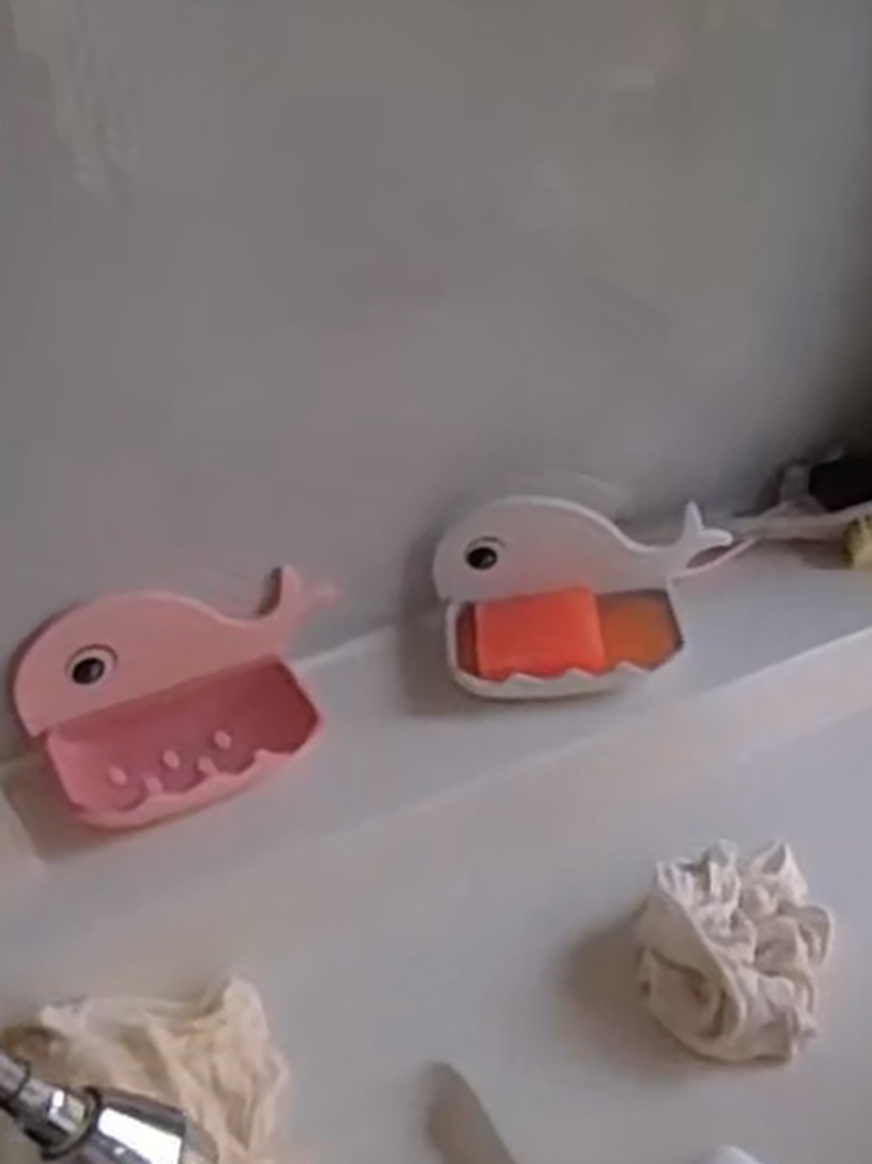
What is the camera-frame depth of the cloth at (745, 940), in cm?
69.8
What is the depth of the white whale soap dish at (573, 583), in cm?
78.3
